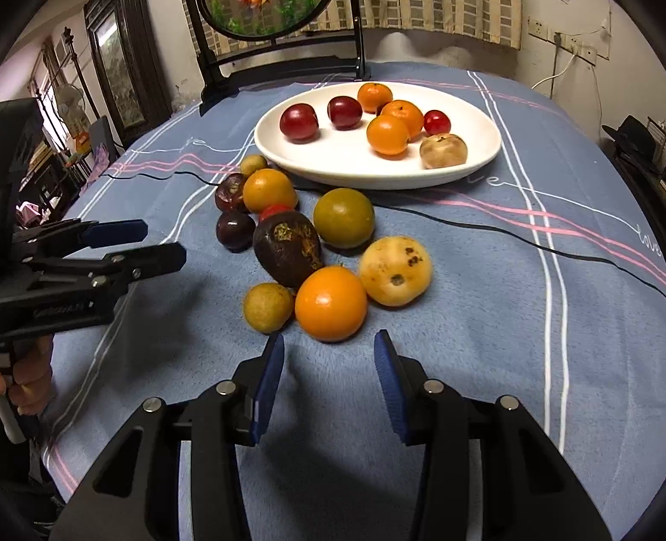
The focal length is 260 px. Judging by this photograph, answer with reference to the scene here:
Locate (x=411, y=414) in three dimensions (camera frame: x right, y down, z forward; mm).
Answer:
(24, 44, 68)

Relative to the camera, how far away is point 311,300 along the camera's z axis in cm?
12.1

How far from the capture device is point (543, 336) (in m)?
0.11

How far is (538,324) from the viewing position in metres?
0.12

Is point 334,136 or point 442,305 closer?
point 442,305

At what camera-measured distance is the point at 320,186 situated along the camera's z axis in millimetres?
209

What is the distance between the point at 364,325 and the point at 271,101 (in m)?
0.42

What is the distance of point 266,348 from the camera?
0.10 metres

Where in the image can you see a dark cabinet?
[117,87]

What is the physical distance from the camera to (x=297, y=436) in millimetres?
106

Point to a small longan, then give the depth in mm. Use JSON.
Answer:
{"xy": [267, 307], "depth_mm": 132}

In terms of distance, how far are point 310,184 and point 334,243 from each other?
0.261ft

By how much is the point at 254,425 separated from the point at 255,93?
1.844 ft

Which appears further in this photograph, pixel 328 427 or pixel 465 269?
pixel 465 269

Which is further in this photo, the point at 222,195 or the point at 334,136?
the point at 334,136

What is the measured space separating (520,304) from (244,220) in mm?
190

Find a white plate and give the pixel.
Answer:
(347,164)

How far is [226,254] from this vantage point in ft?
0.60

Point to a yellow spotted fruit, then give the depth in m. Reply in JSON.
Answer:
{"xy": [395, 271], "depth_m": 0.123}

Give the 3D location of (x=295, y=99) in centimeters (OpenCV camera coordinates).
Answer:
(-4.8, -22.0, 28.4)

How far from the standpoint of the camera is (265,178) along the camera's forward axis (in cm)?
17.8

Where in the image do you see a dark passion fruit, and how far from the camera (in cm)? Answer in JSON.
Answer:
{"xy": [288, 249], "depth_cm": 13.3}
